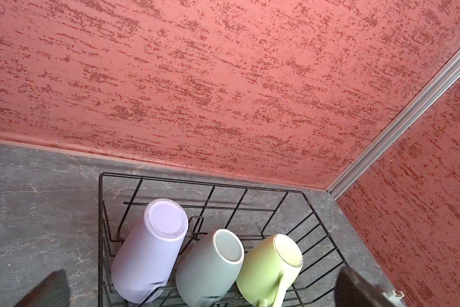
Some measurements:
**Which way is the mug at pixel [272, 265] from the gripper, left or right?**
Right

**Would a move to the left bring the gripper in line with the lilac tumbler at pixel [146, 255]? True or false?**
True

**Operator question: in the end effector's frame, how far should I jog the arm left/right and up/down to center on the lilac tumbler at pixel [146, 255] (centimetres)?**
Left by 6.8 cm, then down by 19.4 cm

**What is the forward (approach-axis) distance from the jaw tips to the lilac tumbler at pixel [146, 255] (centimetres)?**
Around 17.0 cm

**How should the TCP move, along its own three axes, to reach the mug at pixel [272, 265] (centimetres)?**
Right by 11.2 cm, then down by 28.3 cm, then forward by 22.6 cm

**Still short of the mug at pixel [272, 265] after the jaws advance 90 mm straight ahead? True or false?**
True

